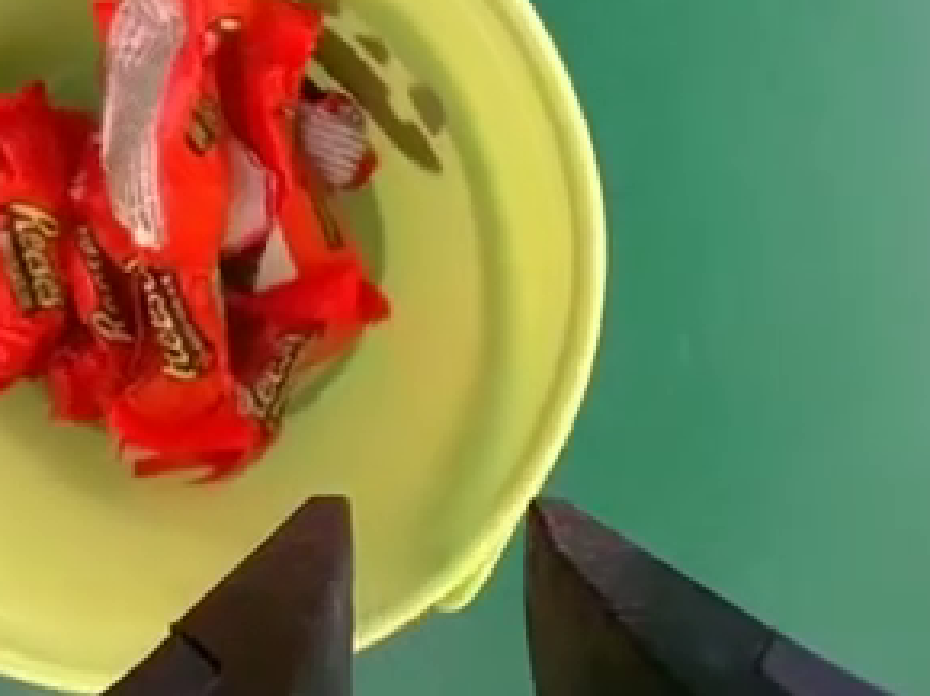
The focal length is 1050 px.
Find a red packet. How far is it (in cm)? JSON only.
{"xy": [1, 136], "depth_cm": 22.5}
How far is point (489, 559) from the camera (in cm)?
18.4
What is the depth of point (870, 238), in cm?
31.0
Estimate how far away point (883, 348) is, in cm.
31.6
